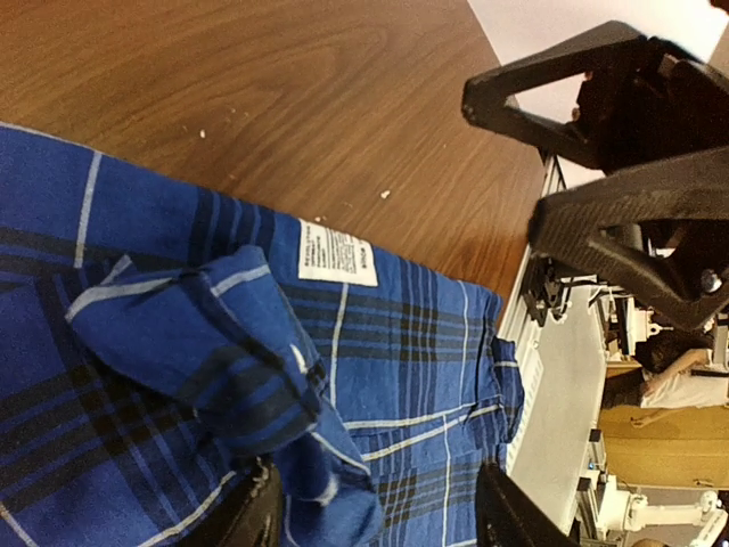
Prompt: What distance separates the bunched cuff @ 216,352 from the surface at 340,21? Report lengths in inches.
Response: My estimate is 9.3in.

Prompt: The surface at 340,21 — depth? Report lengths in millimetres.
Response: I'd estimate 224mm.

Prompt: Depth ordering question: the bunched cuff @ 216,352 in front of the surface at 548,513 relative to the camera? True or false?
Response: true

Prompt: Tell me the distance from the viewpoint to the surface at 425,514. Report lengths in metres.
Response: 0.235m.

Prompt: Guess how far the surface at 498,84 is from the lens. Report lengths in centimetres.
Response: I'd say 11.4cm.

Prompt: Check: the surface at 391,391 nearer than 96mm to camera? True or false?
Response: false

